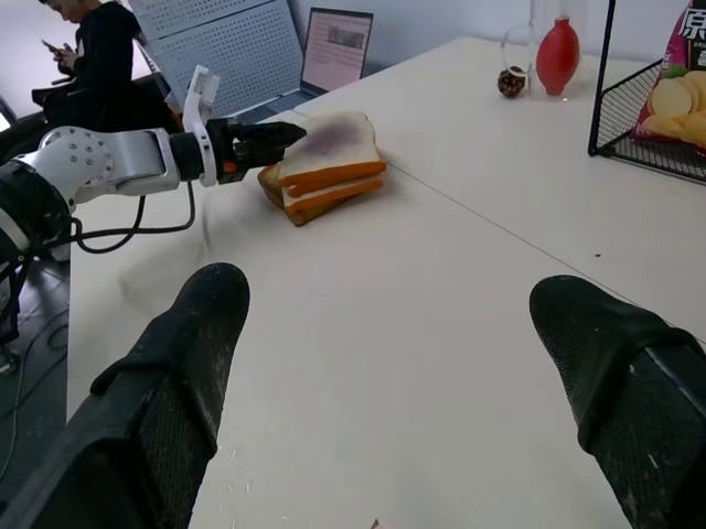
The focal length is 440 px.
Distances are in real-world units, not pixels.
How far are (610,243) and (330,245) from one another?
0.242 metres

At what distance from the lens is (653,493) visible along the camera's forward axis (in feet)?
0.214

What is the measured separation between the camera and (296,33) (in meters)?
1.538

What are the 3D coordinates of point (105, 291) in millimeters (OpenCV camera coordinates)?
(-249, 26, 451)

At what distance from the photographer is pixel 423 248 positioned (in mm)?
396

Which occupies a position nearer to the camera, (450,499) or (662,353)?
(662,353)

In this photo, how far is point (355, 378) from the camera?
0.297 m

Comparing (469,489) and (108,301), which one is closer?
(469,489)

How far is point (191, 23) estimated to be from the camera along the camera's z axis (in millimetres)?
1397

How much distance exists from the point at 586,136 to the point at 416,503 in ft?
1.411

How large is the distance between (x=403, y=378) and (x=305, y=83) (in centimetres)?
115.7

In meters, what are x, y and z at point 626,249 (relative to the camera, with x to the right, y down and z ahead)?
(0.218, -0.013, 0.339)

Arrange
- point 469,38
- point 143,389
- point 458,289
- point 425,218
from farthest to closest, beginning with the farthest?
point 469,38 → point 425,218 → point 458,289 → point 143,389

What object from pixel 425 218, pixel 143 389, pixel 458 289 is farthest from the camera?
pixel 425 218

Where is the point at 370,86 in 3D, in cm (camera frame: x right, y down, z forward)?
(4.2, -31.6, 76.5)

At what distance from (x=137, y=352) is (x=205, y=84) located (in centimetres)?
45.2

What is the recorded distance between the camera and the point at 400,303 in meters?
0.345

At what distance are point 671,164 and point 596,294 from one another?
417 mm

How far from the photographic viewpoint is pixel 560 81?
0.548m

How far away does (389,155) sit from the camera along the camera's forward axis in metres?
0.547

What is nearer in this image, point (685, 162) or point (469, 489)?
point (469, 489)

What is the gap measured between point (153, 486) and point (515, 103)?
0.629m

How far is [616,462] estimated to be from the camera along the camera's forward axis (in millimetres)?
74
